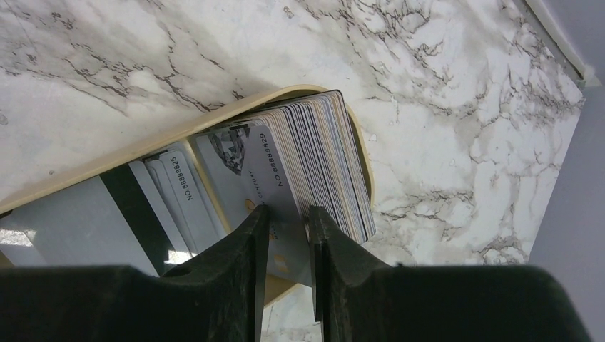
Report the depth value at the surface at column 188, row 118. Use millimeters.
Close to 168 mm.
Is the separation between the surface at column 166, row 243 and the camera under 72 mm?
No.
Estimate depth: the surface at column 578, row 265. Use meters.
The depth is 0.381 m.
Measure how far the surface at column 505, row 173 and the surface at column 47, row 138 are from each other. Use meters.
Roughly 0.394 m.
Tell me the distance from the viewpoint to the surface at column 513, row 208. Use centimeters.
The camera is 36.2 cm from the surface at column 513, row 208.
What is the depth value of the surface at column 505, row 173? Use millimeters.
339 mm or so.
